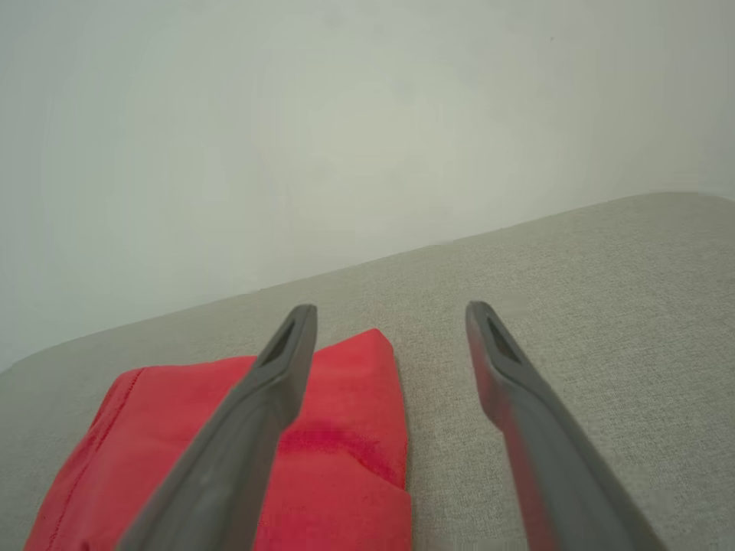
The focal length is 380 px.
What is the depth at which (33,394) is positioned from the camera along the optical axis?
16.93 inches

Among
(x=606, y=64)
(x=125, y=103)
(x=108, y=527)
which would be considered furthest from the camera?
(x=125, y=103)

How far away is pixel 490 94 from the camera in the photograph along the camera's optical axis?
0.549 m

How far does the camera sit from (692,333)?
0.212 metres

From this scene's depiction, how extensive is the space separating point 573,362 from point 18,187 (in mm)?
905

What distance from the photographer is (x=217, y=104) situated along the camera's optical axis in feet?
1.986

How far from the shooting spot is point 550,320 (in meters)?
0.263

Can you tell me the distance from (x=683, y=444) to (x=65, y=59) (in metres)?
0.860

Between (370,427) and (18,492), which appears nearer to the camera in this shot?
(370,427)

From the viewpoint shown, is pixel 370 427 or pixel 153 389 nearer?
pixel 370 427

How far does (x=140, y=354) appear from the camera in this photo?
1.403 feet

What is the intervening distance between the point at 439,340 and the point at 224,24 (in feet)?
1.813

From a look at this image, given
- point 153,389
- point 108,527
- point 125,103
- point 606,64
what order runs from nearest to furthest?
point 108,527 < point 153,389 < point 606,64 < point 125,103

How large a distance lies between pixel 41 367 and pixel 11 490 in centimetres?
27.1

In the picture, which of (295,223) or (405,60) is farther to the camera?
(295,223)

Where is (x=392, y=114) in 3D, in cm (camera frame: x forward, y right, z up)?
(57.8, 3.9, 24.2)

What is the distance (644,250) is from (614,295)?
84mm

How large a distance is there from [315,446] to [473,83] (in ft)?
1.776

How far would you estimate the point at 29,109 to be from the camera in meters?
0.644

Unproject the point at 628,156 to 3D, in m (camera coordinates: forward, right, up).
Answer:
(0.553, 0.407, 0.188)

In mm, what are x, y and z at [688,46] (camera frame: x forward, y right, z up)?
(488, 453, 328)

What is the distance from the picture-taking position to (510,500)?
0.167 meters

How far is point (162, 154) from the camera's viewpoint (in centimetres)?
64.6
